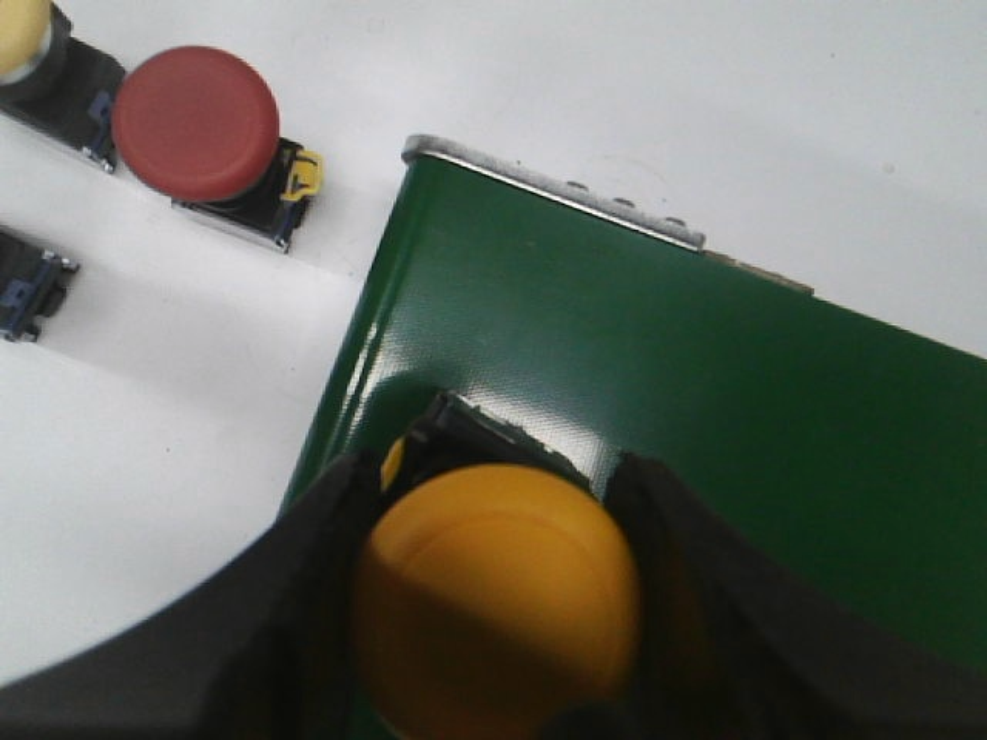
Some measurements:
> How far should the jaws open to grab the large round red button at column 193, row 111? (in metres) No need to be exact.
0.04m.
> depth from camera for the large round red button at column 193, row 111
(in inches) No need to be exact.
7in.
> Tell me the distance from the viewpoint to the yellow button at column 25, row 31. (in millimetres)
183mm.
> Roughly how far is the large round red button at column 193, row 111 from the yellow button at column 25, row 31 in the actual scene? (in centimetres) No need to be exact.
4cm.
